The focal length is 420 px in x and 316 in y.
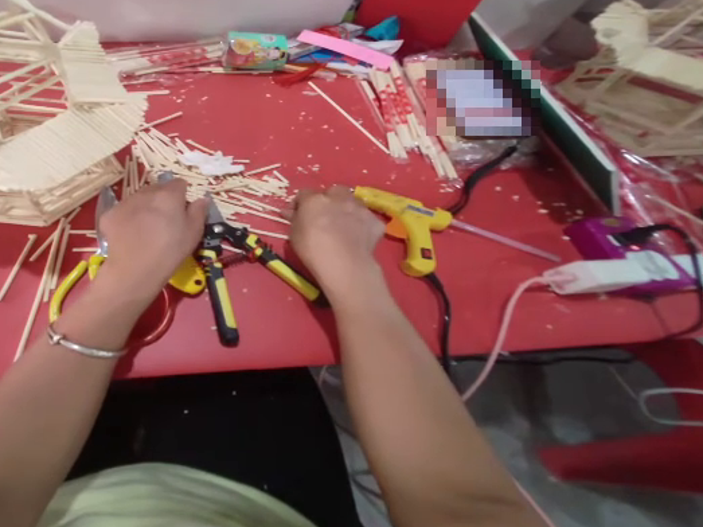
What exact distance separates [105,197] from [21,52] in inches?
8.18

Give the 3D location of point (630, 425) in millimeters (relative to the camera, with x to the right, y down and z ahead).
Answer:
(554, 437, 1383)

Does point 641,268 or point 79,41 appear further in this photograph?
point 641,268

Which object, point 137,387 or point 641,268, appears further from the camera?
point 641,268

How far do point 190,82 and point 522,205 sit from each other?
18.38 inches

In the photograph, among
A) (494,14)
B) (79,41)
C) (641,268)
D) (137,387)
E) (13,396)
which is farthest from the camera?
(494,14)

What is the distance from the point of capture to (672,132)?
655 mm

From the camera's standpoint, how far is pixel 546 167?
24.44 inches

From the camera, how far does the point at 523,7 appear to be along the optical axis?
2.262 feet

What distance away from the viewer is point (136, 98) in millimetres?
283

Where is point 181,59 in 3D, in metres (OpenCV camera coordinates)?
(-0.228, -0.389, 0.518)

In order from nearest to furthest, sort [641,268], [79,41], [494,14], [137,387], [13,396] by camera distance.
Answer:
[13,396] → [79,41] → [137,387] → [641,268] → [494,14]

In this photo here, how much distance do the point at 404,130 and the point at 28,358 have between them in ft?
1.75

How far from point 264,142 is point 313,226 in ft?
0.68

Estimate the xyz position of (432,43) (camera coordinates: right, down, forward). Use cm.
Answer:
(13.0, -43.9, 64.9)

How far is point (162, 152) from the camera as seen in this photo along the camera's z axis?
1.454 ft

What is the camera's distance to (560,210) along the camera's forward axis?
1.973ft

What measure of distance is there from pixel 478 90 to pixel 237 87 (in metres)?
0.31

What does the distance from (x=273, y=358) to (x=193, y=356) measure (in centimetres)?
7.0

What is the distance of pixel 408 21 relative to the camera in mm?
609

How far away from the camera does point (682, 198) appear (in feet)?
2.20

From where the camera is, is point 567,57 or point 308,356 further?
point 567,57

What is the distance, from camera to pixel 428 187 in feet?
1.84
